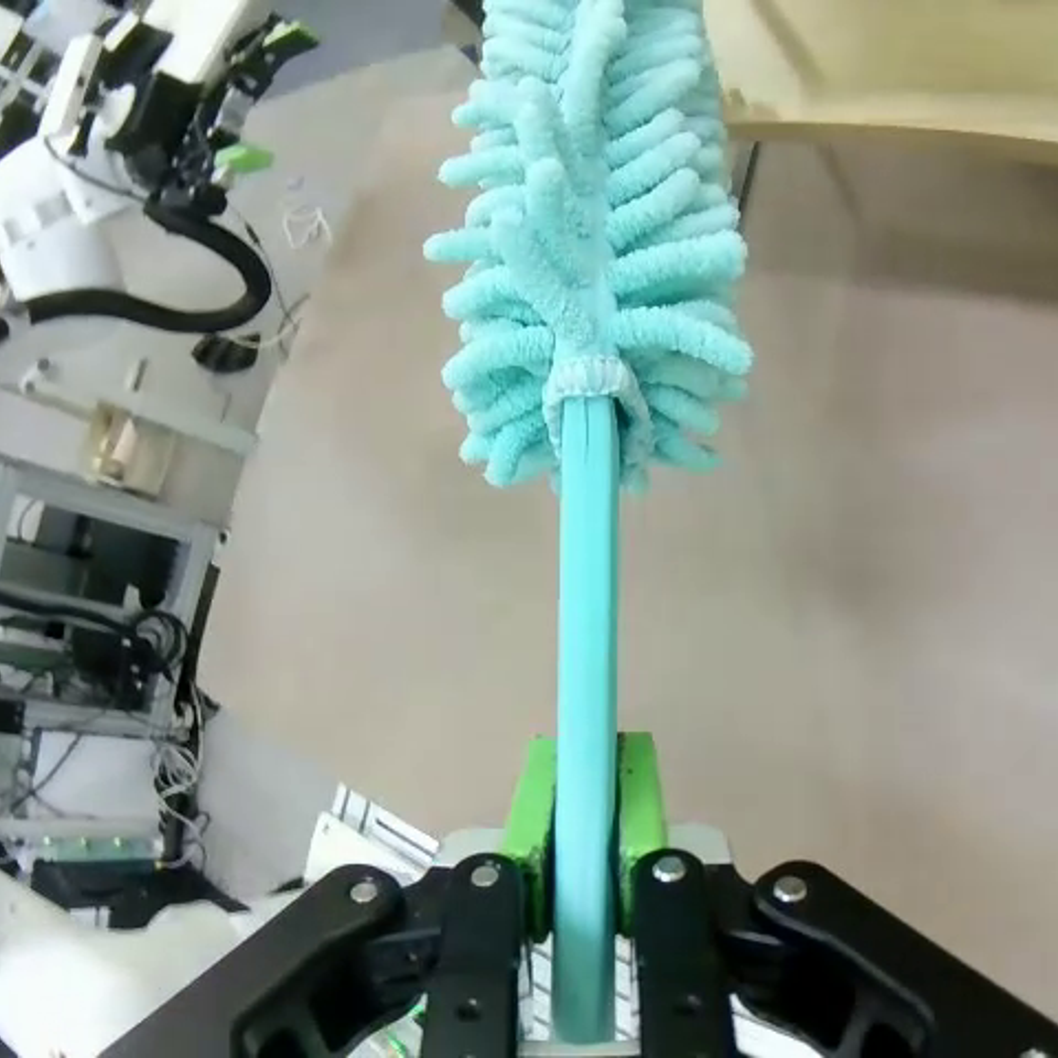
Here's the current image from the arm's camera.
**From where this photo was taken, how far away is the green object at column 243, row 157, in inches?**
about 16.4 in

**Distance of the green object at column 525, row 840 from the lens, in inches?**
about 4.5 in

